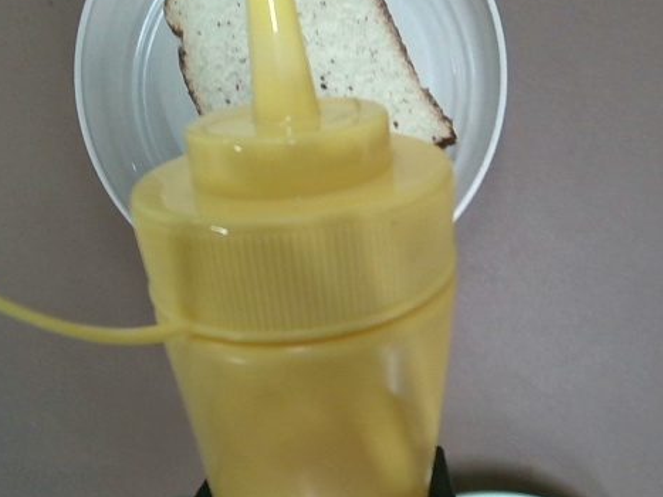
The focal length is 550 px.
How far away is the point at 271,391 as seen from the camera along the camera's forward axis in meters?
0.09

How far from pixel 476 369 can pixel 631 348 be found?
8.1 centimetres

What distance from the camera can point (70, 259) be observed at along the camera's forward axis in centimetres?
29.8

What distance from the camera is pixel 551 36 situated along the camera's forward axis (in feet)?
0.88

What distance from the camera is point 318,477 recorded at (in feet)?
0.34

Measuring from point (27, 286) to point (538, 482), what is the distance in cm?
29.0

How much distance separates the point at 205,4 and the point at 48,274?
159 millimetres

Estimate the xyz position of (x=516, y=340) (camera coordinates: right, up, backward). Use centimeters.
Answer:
(9.6, -4.7, -27.6)

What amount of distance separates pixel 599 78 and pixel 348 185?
232 mm

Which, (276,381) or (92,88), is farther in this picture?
(92,88)

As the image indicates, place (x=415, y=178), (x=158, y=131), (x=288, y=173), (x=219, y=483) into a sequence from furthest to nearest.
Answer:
(x=158, y=131), (x=415, y=178), (x=219, y=483), (x=288, y=173)

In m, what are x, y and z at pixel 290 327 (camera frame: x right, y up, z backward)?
(-0.006, -0.013, -0.088)

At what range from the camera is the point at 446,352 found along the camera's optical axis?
280mm

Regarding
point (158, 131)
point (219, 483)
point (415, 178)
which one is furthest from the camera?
point (158, 131)

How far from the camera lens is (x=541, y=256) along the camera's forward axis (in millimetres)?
273

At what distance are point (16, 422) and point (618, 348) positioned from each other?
324 mm

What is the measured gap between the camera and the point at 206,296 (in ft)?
0.29

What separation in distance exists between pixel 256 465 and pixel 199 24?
0.740ft

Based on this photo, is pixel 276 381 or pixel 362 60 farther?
pixel 362 60

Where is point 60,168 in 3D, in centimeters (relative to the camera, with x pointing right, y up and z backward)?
(-13.9, 4.1, -29.6)

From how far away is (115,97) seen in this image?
0.907 feet

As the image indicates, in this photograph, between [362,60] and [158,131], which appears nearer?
[362,60]

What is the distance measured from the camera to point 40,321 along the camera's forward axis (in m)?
0.30
